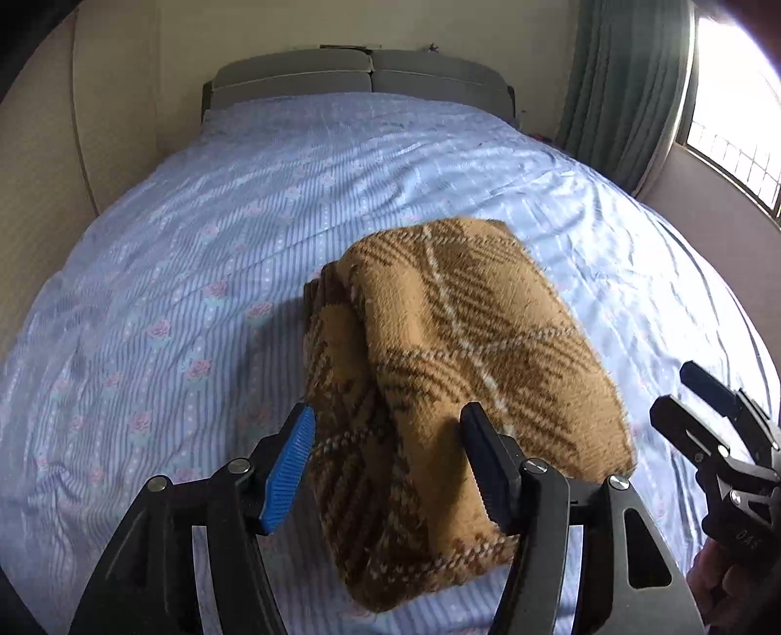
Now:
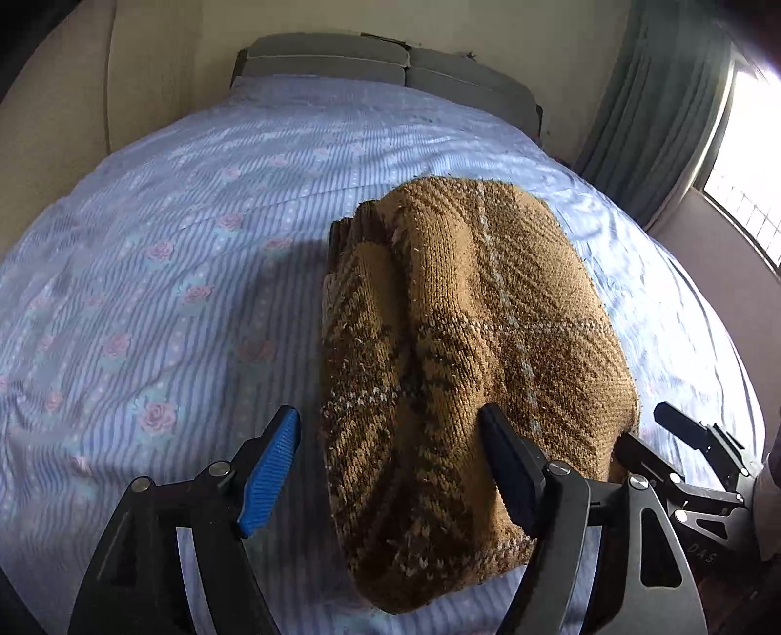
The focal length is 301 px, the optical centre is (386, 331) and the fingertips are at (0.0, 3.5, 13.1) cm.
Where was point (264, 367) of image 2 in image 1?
[264, 427]
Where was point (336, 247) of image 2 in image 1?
[309, 308]
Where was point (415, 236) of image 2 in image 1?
[367, 289]
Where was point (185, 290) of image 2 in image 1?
[188, 365]
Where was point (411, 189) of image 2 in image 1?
[361, 248]
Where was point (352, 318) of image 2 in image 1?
[321, 377]
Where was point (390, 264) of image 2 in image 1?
[351, 319]
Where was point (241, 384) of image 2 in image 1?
[247, 444]
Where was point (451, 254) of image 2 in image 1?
[400, 300]
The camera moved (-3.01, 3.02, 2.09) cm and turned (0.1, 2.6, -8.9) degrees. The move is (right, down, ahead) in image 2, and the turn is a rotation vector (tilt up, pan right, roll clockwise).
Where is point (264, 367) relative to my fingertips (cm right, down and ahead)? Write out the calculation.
Same point in image 1: (264, 427)
Lens distortion: too large to triangulate
Depth ~ 15.2 cm
Right of the camera ~ -6.6 cm
Down from the camera ~ 1.9 cm
From the fingertips = (right, down, depth) - fingertips = (-6.6, 1.9, 15.2) - (0.0, 3.5, 13.1) = (-6.6, -1.6, 2.1) cm
Between the fingers? no
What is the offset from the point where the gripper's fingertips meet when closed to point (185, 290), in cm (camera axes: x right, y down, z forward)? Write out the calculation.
Same point in image 1: (188, 365)
Lens distortion: too large to triangulate
Depth ~ 17.0 cm
Right of the camera ~ -13.7 cm
Down from the camera ~ -2.8 cm
From the fingertips = (right, down, depth) - fingertips = (-13.7, -2.8, 17.0) - (0.0, 3.5, 13.1) = (-13.7, -6.3, 3.9) cm
Between the fingers? no
